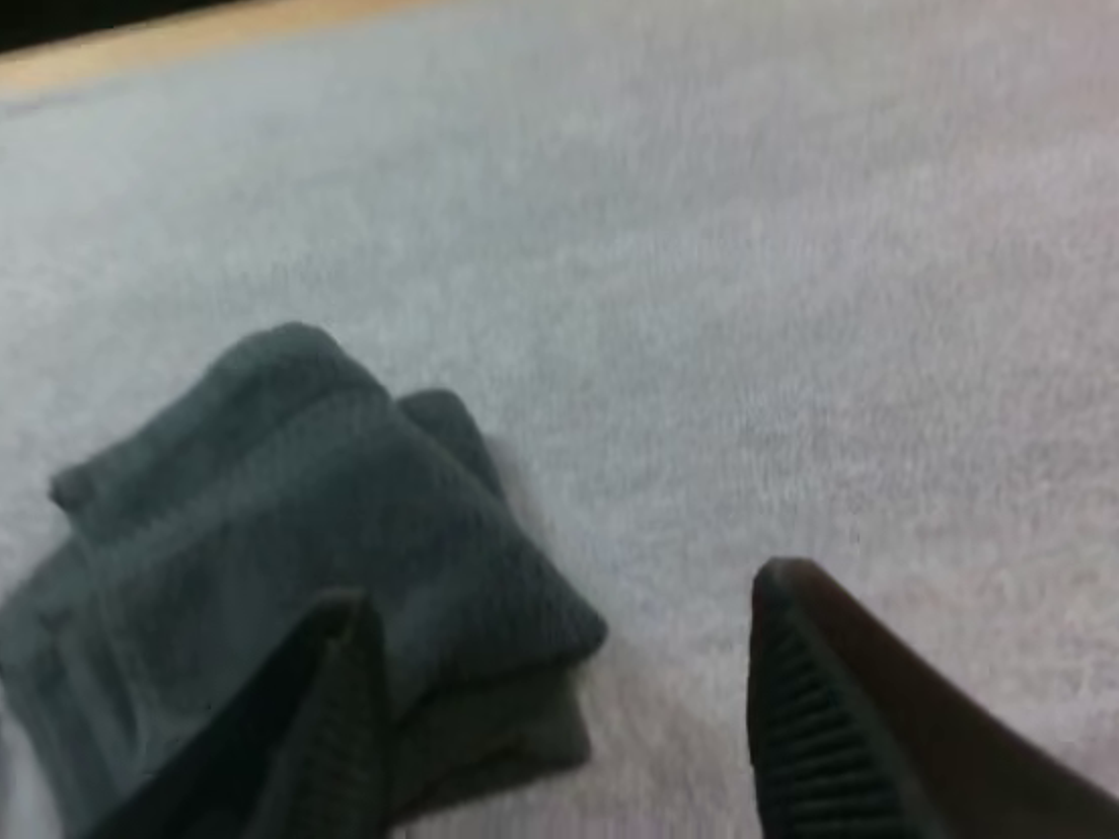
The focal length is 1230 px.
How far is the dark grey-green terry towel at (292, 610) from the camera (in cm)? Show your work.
Actual span ≈ 15.1 cm
Endpoints: (33, 739), (505, 505)
Span in pixels = √((505 − 33)² + (739 − 505)²) = 527 px
Depth = focal length × actual span ÷ span in pixels = 1230 × 15.1 ÷ 527 = 35.2 cm
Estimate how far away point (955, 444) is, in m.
0.404
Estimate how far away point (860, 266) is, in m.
0.469
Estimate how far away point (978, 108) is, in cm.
52.7
